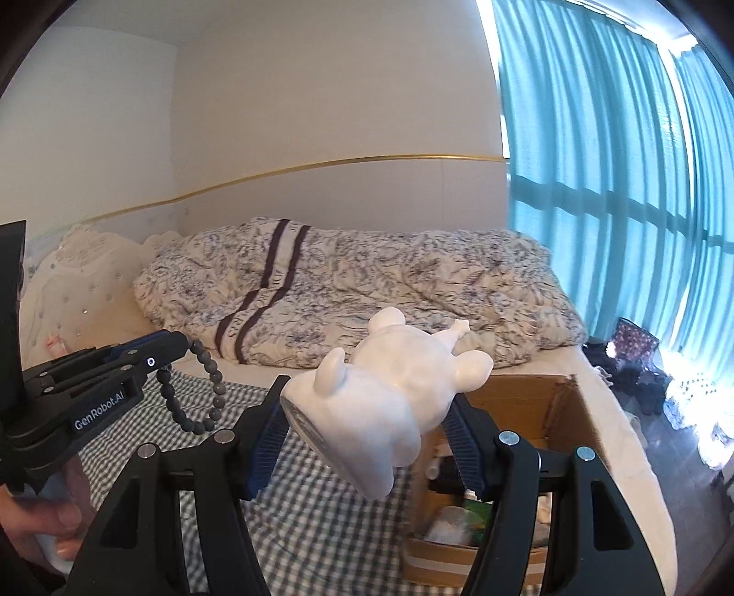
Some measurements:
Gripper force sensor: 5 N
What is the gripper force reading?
5 N
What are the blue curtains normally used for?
Covering windows and blocking light
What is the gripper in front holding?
It is holding a glossy white animal-shaped figurine.
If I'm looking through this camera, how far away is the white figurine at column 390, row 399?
8.7cm
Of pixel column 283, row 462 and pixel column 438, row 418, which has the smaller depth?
pixel column 438, row 418
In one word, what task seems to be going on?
Tidying
